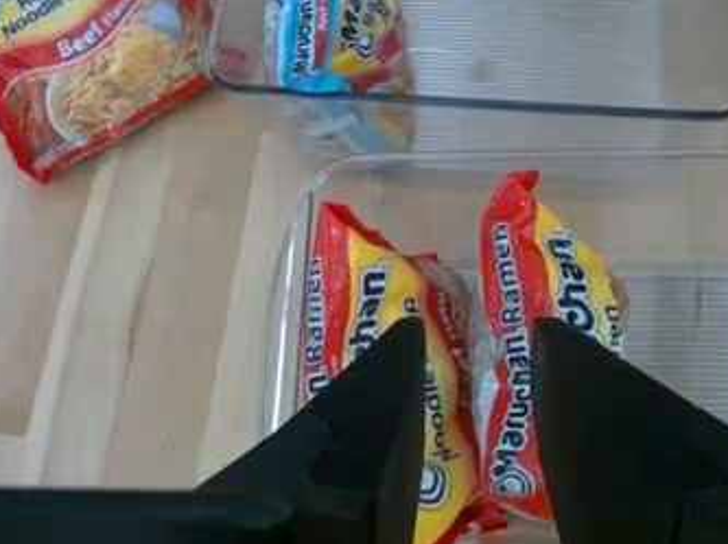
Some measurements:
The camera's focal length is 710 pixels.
is the yellow Maruchan packet near x=370, y=289 more right than the gripper fingers
Answer: nope
camera to the yellow Maruchan packet near x=370, y=289 distance pls
Answer: 10.7 inches
